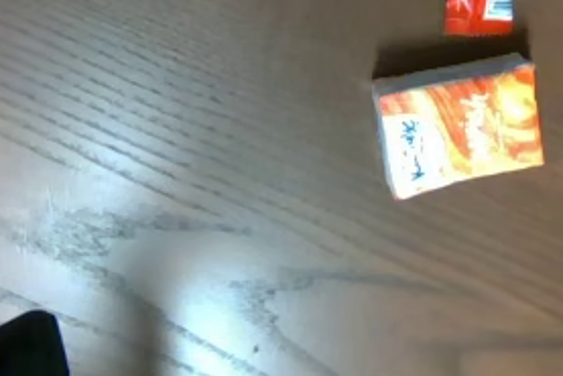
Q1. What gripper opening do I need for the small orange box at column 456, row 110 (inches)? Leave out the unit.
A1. 2.0

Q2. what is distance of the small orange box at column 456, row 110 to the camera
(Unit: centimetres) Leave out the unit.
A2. 29.4

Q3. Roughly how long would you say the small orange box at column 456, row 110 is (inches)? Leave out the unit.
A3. 2.9

